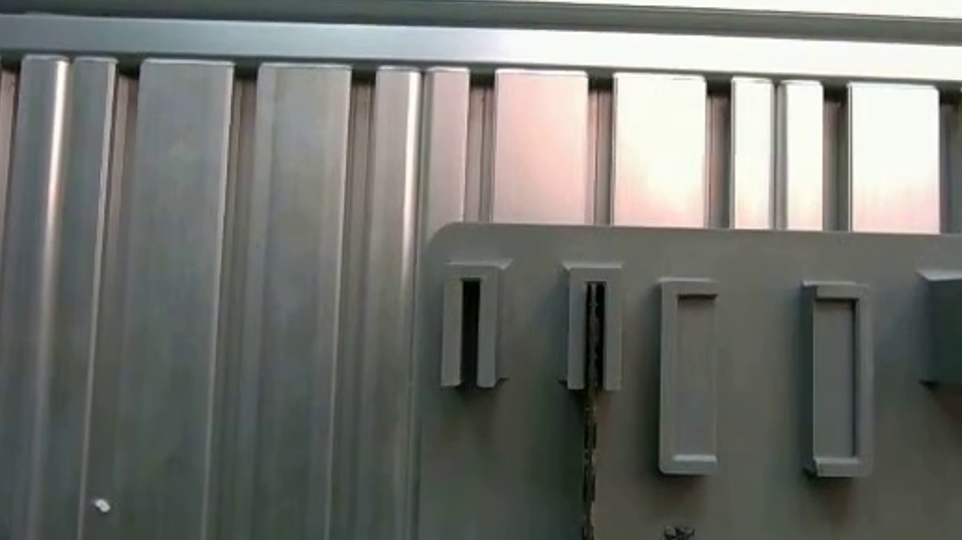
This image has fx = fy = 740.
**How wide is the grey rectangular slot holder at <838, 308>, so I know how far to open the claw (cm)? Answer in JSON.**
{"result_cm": 2.1}

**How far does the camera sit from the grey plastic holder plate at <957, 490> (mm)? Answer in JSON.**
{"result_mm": 233}

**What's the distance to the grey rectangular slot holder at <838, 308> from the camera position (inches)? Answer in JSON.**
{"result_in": 8.9}

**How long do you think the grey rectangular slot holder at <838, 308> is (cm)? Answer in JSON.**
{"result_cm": 5.9}

